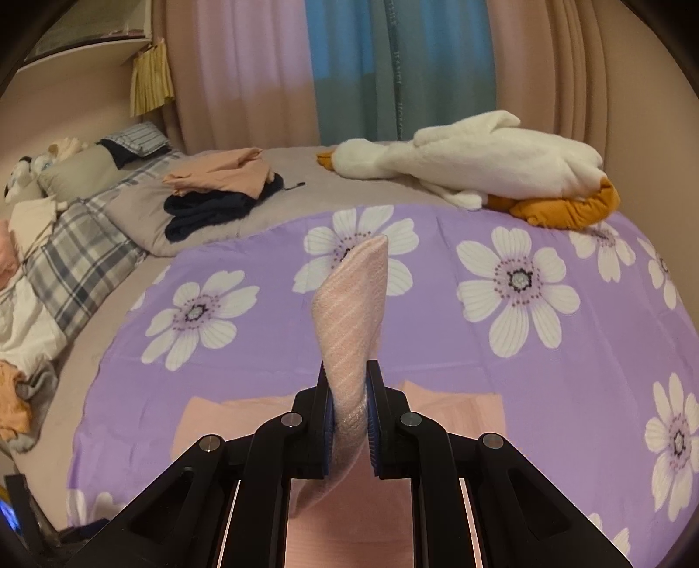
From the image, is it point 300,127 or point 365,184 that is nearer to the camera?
point 365,184

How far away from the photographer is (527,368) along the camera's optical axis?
0.959 ft

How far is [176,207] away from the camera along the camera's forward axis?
0.563 m

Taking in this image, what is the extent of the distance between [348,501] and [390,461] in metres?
0.213

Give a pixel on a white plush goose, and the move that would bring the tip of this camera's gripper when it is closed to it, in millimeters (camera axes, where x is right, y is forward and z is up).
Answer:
(480, 161), offset (261, 309, 313)

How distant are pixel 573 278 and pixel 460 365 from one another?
0.954 feet

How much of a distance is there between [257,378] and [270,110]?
4.114 feet

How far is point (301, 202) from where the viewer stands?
59.0cm

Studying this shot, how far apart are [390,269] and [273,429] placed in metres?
0.401

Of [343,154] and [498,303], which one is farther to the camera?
[343,154]

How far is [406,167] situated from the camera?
60.6 cm

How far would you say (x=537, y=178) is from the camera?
40.1 centimetres

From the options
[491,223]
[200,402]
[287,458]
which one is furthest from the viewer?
[491,223]

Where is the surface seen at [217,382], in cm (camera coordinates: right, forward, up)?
(-18.7, 34.0, -11.7)

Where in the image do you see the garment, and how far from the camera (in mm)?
(218, 419), 289 mm

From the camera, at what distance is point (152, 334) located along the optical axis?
0.419 m

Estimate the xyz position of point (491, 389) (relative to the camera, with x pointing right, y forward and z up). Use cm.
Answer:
(17.7, 28.9, -11.1)

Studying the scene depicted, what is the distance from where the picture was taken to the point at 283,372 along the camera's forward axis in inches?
13.73

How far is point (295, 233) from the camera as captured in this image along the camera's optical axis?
542mm
